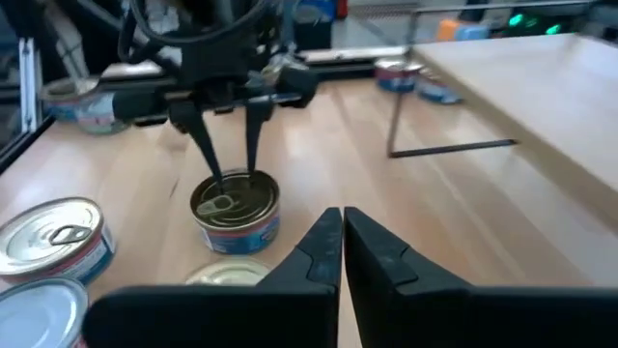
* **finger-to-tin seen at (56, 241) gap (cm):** 28.2
